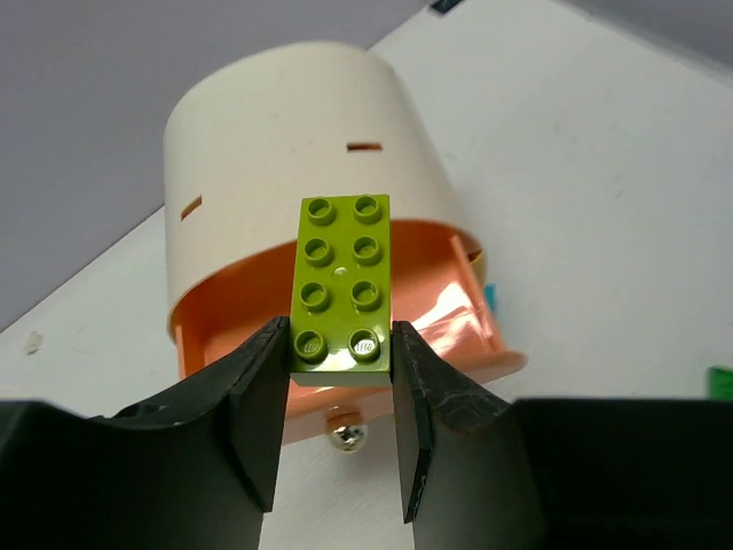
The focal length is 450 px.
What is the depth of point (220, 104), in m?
0.304
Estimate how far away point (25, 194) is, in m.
0.496
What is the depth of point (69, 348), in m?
0.558
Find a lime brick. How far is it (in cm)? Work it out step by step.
Location: (341, 281)
Opposite edges: (340, 197), (340, 385)
Span in the image = 385 - 197 = 188 px
Real span ≈ 6.5 cm
Distance = focal length · real span / span in the image = 450 · 6.5 / 188 = 15.6 cm
